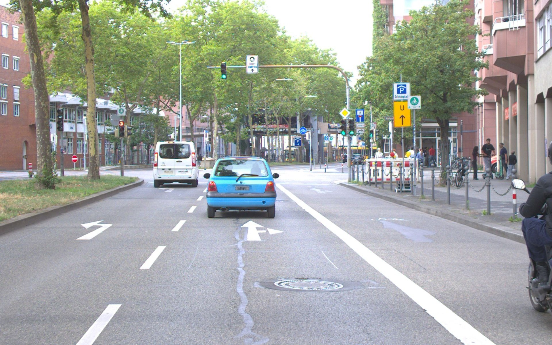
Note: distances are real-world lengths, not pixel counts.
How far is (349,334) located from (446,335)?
2.64 feet

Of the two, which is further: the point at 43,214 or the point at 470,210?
the point at 470,210

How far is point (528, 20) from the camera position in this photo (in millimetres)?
37317

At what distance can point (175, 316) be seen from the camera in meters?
8.92

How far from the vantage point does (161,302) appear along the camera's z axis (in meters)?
9.74

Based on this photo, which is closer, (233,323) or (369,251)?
(233,323)

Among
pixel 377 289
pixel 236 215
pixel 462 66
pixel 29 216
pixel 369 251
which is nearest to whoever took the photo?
pixel 377 289

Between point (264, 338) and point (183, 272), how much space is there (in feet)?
13.2

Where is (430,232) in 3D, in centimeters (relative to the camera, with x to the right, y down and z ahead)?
(287, 115, 1807)

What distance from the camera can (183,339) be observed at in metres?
7.94

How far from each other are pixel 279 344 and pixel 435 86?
3156 centimetres

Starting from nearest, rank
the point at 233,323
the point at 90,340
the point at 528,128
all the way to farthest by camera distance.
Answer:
1. the point at 90,340
2. the point at 233,323
3. the point at 528,128

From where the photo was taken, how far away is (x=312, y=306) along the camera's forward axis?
9.60 m

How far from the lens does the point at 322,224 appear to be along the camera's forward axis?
19.5 m

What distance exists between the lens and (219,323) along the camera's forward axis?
28.3 ft

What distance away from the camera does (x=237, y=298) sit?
10.1 metres

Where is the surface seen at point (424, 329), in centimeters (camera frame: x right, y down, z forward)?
(130, 137, 851)

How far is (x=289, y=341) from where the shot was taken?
26.1 feet

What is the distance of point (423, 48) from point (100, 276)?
28725 millimetres

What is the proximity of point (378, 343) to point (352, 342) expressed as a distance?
0.28 meters

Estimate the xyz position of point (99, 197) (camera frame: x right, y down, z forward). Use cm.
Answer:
(-504, 82, 2836)

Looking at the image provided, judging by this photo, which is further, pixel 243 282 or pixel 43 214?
pixel 43 214

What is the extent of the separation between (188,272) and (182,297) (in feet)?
6.55
